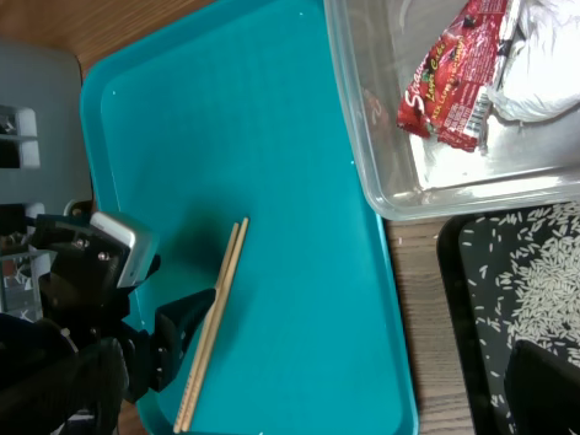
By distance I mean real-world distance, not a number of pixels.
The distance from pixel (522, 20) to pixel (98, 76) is 395 mm.
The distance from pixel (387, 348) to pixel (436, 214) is 161 mm.
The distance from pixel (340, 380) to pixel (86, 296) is 211 mm.
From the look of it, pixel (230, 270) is 383 mm from the camera.
